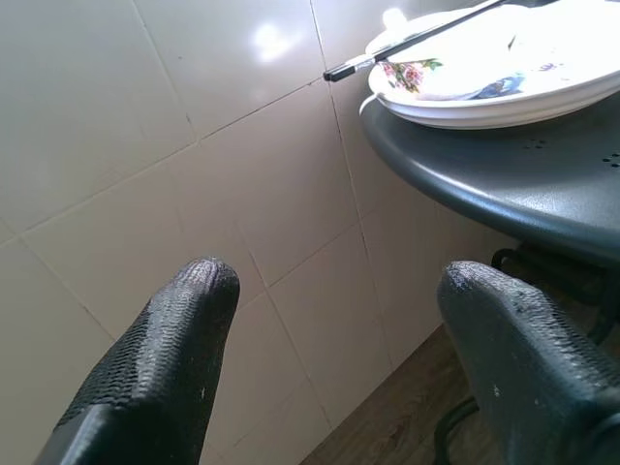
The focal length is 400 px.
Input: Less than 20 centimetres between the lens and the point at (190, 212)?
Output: no
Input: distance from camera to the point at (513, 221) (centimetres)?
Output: 24 centimetres
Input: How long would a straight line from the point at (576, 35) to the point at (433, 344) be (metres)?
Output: 0.76 metres
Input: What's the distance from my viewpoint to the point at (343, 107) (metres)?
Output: 0.56 metres
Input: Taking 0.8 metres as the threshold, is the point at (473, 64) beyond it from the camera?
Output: no
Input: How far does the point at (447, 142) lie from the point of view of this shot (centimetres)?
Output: 31 centimetres
